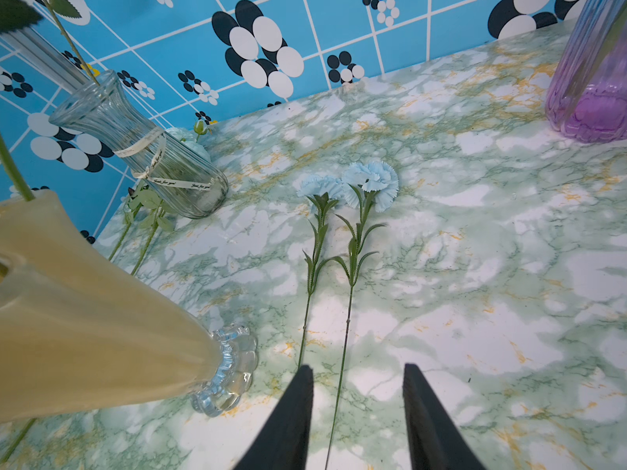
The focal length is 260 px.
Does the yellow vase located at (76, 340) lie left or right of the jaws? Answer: Left, judging by the image.
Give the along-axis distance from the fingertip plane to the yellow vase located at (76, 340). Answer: 5.2 centimeters from the fingertips.
